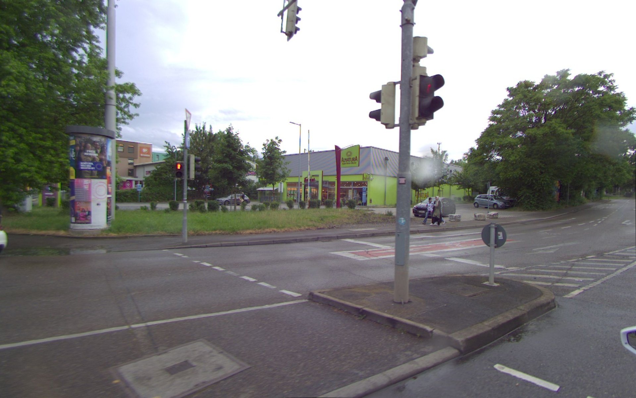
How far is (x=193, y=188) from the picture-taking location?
54961mm

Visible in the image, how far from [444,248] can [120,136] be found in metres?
16.8

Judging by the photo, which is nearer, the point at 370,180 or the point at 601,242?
the point at 601,242

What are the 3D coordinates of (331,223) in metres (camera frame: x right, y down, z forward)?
(0.59, 1.09, 17.16)

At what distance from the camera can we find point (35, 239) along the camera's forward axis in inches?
457

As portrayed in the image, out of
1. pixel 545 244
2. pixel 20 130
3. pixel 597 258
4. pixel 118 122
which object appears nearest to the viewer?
pixel 597 258

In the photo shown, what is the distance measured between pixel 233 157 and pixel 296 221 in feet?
36.4

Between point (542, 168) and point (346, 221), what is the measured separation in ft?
85.8

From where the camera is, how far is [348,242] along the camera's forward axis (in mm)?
12067

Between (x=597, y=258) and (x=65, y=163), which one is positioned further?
(x=65, y=163)

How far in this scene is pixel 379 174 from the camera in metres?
44.3

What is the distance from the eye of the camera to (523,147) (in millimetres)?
34154

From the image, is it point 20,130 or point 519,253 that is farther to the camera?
point 20,130

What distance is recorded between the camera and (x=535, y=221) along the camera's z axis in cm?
2134

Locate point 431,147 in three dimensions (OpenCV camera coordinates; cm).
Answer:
(1604, -748, 4692)

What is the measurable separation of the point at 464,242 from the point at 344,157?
1617 cm

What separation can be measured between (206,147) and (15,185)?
3754 centimetres

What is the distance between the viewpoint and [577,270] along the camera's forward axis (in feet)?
24.7

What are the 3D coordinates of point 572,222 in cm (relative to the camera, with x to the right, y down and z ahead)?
(1605, 127, 2076)

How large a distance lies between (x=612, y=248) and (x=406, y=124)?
10.8 metres

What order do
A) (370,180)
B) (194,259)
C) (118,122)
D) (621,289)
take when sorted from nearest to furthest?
1. (621,289)
2. (194,259)
3. (118,122)
4. (370,180)

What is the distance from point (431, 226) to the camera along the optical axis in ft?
57.7

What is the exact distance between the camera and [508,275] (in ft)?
23.1
